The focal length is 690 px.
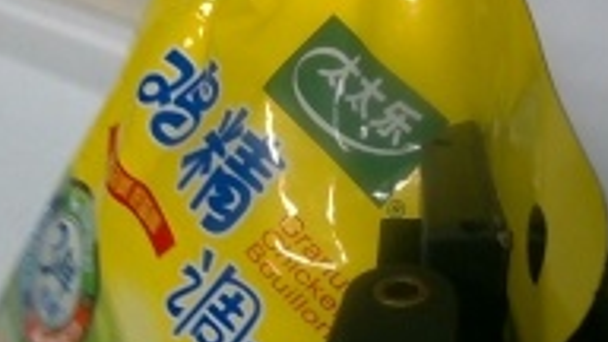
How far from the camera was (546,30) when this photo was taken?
0.24 meters

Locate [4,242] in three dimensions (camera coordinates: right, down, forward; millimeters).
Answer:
(-100, 24, 254)

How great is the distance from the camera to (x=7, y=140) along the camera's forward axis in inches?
10.83

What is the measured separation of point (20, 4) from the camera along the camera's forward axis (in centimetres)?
30.8

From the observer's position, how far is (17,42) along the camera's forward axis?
299mm

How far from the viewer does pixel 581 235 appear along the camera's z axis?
2.96 inches

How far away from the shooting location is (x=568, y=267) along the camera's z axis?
0.07 meters

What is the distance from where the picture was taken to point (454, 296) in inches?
2.77

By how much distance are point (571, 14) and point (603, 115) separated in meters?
0.05

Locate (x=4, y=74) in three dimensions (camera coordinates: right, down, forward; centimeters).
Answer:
(-11.6, -3.9, 29.1)

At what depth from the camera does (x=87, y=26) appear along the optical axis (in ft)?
0.96

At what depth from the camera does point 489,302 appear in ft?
0.25

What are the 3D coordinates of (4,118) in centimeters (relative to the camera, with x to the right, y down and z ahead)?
(-11.2, -2.0, 28.1)

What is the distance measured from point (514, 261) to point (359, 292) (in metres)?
0.02
